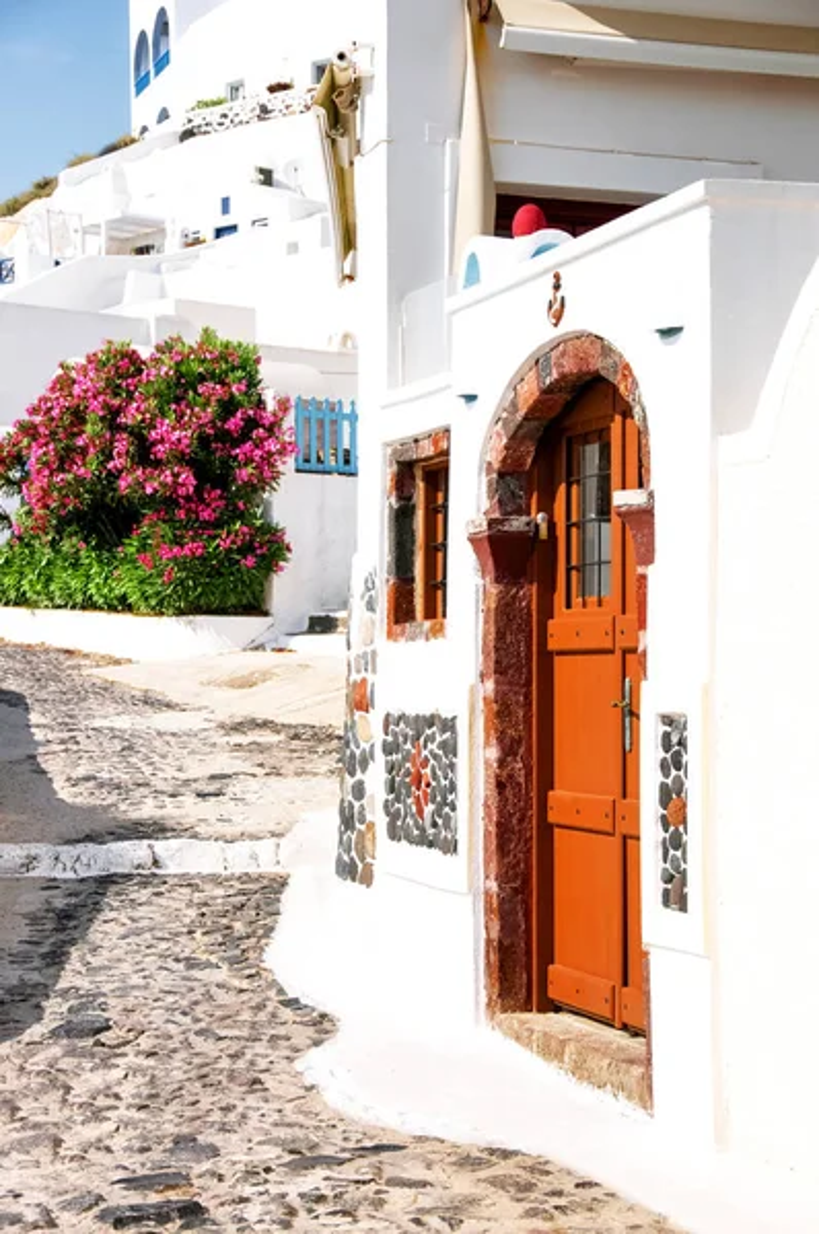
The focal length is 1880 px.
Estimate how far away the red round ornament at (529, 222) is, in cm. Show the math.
Edge pixels: (511, 223), (547, 223)
Real size ≈ 18.0 cm
Apparent size = 547 - 511 = 36 px
Distance from the camera = focal length × real size / apparent size = 1880 × 18.0 / 36 = 940.0 cm
